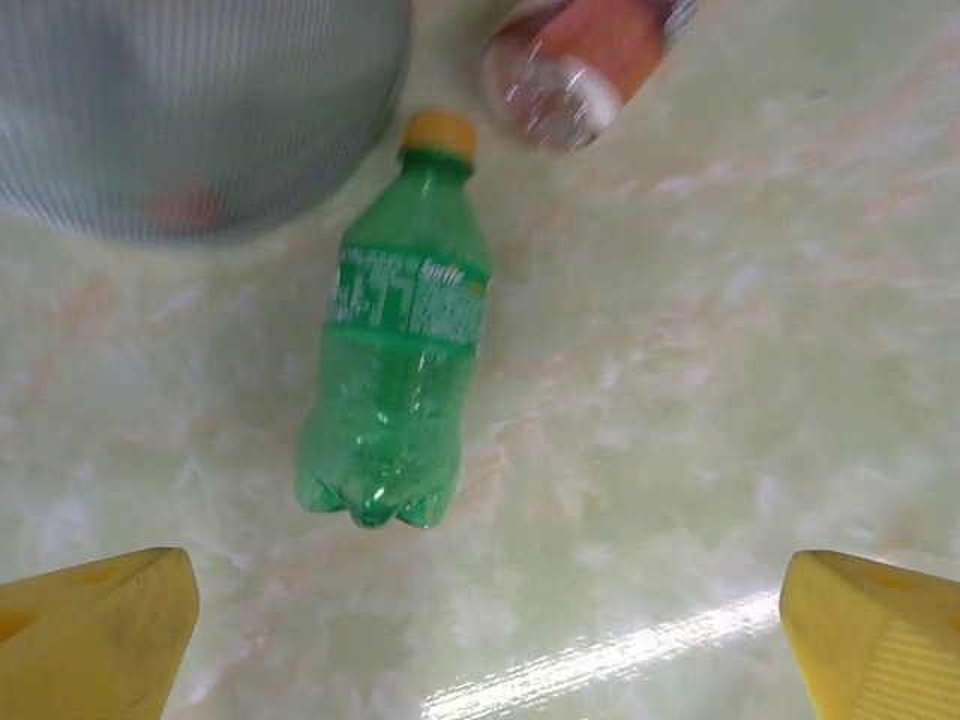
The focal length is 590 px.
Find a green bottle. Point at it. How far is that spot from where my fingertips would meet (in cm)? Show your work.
Where the fingertips would meet: at (486, 543), depth ≈ 9.5 cm
Green bottle: at (398, 377), depth ≈ 20.6 cm
Forward = object depth − fingertip depth = 20.6 − 9.5 = 11.1 cm
Right of the fingertips ≈ -3.0 cm
Down from the fingertips ≈ -2.4 cm
Straight-line distance = √(forward² + right² + down²) = √(11.1² + (-3.0)² + (-2.4)²) = 11.7 cm
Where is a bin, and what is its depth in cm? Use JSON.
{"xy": [197, 105], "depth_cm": 16.9}
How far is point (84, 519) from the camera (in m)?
0.260
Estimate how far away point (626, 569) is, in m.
0.252
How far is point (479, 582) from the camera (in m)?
0.253
